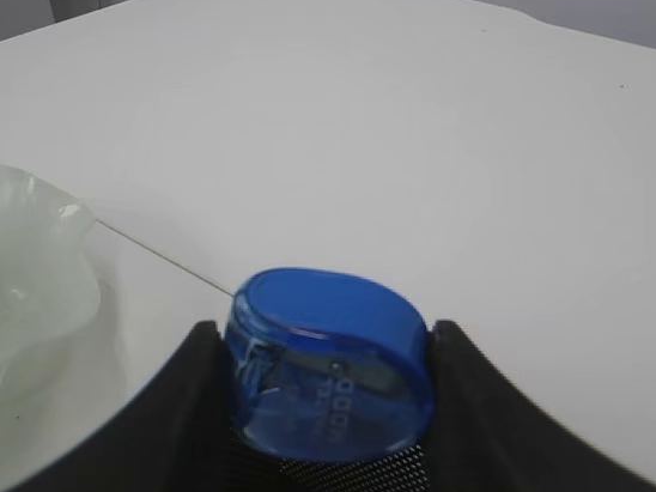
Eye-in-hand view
How far is the blue pencil sharpener at (x=330, y=360) from where the picture was taken? Roughly is fine. Reply in plain English.

Depth: 4 inches.

How far do you reckon the blue pencil sharpener at (x=330, y=360) is from the surface at (x=116, y=474)? Roughly is fine. Reply in plain English.

That's roughly 2 inches.

Range to the surface at (x=170, y=263)? Roughly is fine. Reply in plain English.

Its depth is about 14 inches.

